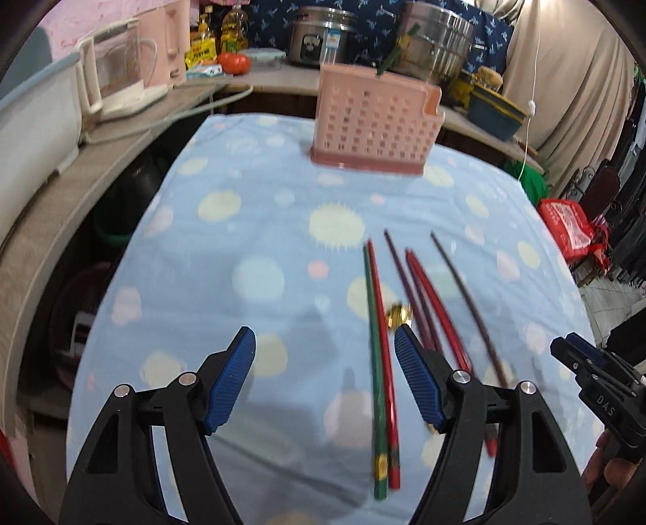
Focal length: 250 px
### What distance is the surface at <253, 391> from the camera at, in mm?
161 millimeters.

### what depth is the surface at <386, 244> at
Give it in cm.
The depth is 26.5 centimeters.

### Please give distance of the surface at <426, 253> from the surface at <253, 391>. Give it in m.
It's about 0.224 meters.

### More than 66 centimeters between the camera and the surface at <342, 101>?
no

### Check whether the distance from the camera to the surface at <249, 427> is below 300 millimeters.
yes

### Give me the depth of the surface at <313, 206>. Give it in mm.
Maybe 287 millimeters.

